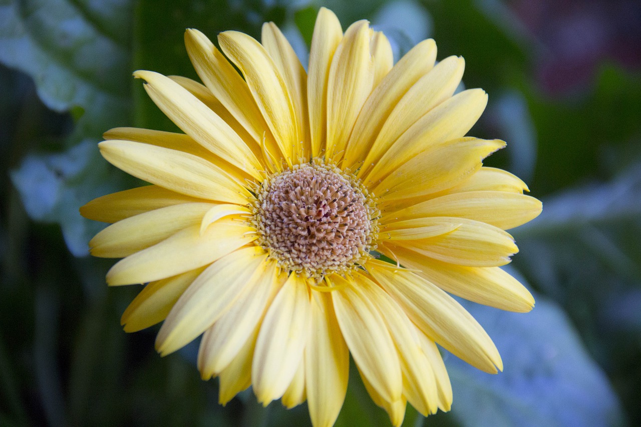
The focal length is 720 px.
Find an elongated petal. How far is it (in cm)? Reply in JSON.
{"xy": [478, 207], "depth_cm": 13.1}
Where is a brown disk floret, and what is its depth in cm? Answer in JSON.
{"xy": [315, 219], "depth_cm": 15.4}
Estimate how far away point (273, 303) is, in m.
0.124
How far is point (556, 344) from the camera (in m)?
0.189
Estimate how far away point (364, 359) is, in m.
0.119
